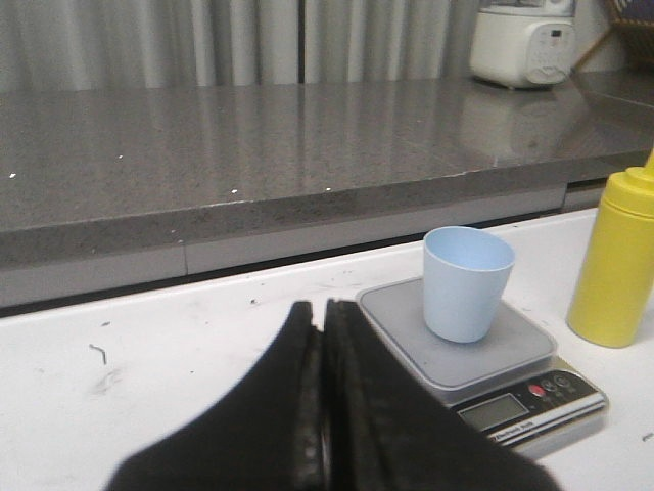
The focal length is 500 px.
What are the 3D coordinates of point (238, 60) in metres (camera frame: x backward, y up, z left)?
(-1.131, 0.364, 0.201)

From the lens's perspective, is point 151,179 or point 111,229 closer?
point 111,229

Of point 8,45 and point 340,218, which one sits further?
point 8,45

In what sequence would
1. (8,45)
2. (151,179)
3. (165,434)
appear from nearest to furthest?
1. (165,434)
2. (151,179)
3. (8,45)

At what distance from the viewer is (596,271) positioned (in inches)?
19.01

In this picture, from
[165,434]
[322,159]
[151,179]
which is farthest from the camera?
[322,159]

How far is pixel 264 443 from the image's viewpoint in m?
0.063

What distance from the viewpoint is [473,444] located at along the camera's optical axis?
6.4cm

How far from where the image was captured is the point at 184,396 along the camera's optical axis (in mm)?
422

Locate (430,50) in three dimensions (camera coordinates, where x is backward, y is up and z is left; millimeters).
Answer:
(-1328, 454, -271)

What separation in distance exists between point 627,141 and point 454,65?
62.7 centimetres

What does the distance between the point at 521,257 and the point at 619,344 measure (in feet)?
0.611

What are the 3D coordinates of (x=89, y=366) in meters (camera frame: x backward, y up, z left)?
(-0.449, -0.128, 0.212)

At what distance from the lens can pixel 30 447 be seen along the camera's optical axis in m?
0.369

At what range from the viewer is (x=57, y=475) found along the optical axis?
350 millimetres

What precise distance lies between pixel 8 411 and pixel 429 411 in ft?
1.437

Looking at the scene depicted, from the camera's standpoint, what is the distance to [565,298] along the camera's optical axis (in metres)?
0.584

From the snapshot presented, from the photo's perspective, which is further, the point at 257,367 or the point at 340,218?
the point at 340,218

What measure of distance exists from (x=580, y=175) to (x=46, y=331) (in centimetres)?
73.9

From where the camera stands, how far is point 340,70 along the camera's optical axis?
4.102ft

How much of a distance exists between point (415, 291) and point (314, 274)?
5.54 inches

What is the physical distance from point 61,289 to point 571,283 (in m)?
0.579

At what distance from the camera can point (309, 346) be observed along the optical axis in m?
0.101
